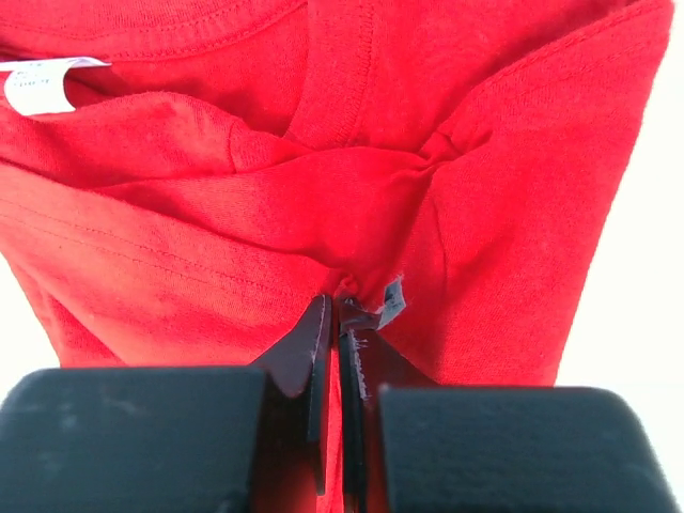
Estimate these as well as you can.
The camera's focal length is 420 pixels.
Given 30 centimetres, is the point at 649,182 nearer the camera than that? yes
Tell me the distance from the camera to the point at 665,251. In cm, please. Maybe 12.3 centimetres.
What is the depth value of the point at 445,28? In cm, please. I'd say 12.4 centimetres.
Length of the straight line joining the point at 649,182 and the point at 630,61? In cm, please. Around 3.4 centimetres, point to point.
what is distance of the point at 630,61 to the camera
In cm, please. Approximately 11.6 centimetres.
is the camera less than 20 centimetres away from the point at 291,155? yes
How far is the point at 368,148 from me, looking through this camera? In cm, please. I'd estimate 13.6 centimetres.
